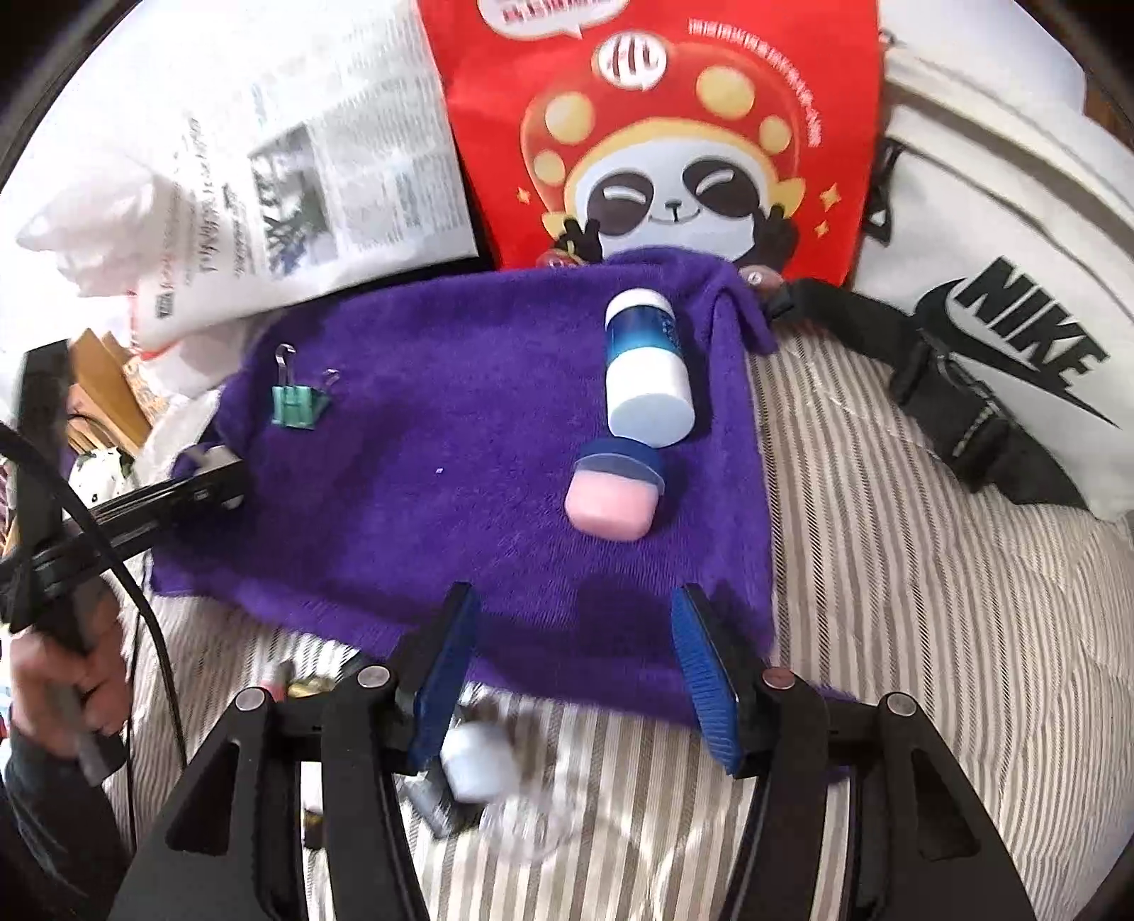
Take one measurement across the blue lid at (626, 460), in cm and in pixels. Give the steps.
Actual size ≈ 3.3 cm
Endpoints: (583, 448), (663, 471)
Size in the image = √((663 - 583)² + (471 - 448)²) = 83 px
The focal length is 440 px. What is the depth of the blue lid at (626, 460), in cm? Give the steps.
Distance from the camera = focal length × actual size / size in the image = 440 × 3.3 / 83 = 17.5 cm
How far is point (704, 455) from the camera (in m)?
0.181
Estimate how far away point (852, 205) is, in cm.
16.9
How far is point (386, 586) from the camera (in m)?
0.170
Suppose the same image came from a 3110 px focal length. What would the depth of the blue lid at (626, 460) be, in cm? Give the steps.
Distance from the camera = focal length × actual size / size in the image = 3110 × 3.3 / 83 = 123.7 cm
